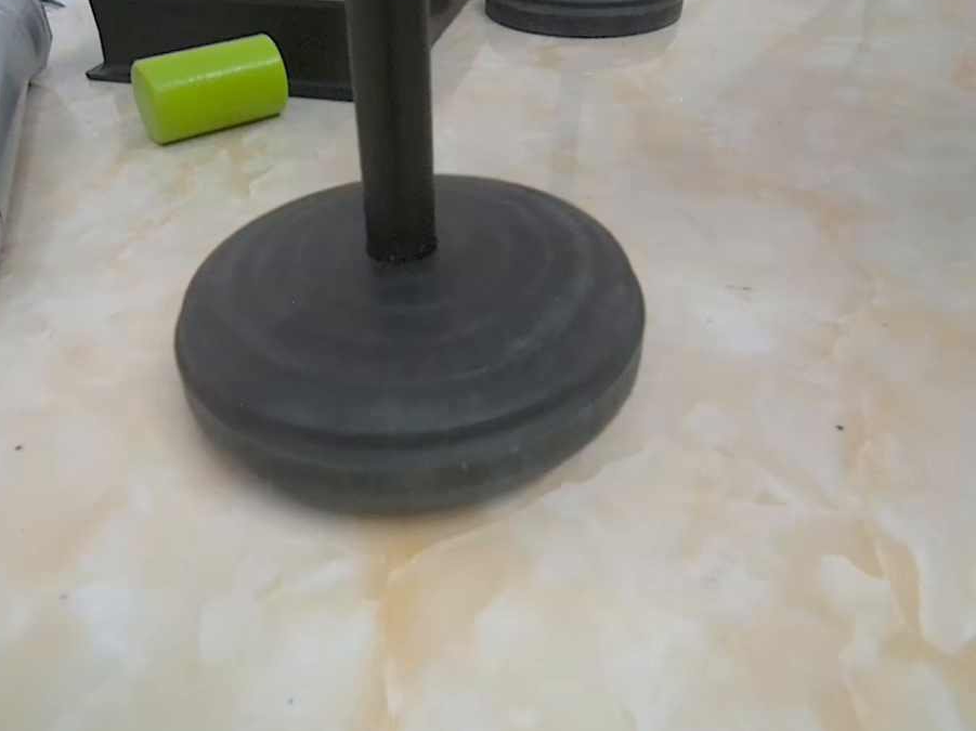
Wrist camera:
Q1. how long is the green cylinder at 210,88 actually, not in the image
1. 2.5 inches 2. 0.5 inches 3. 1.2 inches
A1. 1

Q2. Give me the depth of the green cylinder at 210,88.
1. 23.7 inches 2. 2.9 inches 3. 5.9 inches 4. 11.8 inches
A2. 4

